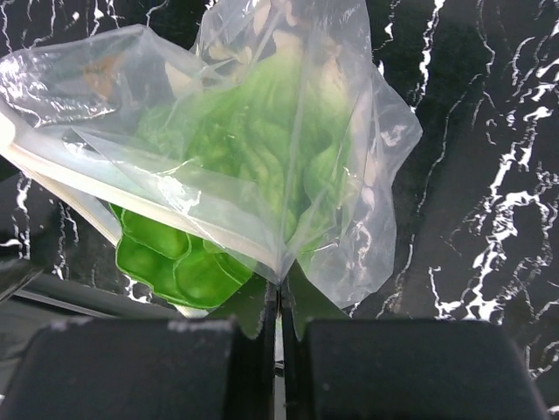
### How far do you reckon point [393, 79] is from point [55, 249] (inches)?
Straight line: 15 inches.

### What depth does the camera see point [395, 233] at (inches)?
I'd estimate 13 inches.

### Depth estimate for point [34, 198], please. [inches]
13 inches or so.

### Is point [121, 276] nearer to the camera than point [393, 79], or the other way round?
Point [393, 79], by the look of it.

### Which is the far one, point [443, 60] or point [55, 249]?
Point [55, 249], it's more distant.

### What depth would a depth sensor at the camera report for point [487, 74] (inches)?
Depth: 12 inches.

